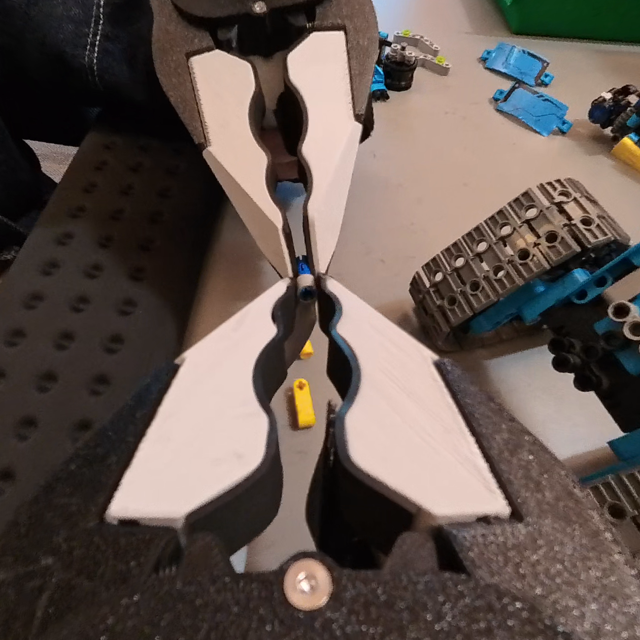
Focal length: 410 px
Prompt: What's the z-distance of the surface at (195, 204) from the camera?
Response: 25.3 cm.

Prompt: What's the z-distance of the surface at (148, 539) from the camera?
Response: 5.9 cm.

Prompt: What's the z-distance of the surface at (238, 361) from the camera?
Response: 9.4 cm.

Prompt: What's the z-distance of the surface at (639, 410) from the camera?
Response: 15.4 cm.

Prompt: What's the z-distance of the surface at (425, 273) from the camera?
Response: 21.2 cm.

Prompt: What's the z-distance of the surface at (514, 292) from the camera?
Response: 19.5 cm.

